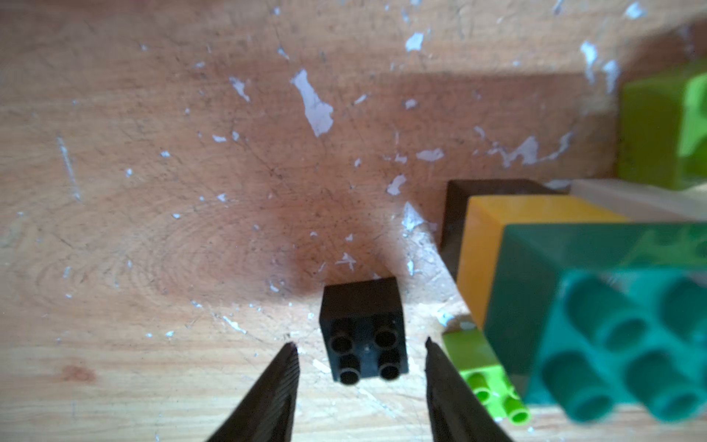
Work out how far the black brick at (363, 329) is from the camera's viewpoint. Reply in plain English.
The black brick at (363, 329) lies at roughly 0.092 m from the camera.
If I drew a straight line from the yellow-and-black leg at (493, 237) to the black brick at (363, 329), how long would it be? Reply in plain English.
The real-world distance between the yellow-and-black leg at (493, 237) and the black brick at (363, 329) is approximately 0.056 m.
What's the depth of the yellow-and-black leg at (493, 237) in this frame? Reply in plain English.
The yellow-and-black leg at (493, 237) appears at a camera distance of 0.063 m.
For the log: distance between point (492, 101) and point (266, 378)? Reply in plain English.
The segment joining point (492, 101) and point (266, 378) has a length of 0.112 m.
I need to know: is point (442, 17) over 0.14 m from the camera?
no
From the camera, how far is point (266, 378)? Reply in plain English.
The camera is separated from point (266, 378) by 0.076 m.
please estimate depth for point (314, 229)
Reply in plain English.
Along the camera's viewing axis, point (314, 229) is 0.100 m out.
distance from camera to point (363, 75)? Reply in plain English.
Relative to the camera, point (363, 75) sits at a depth of 0.082 m.
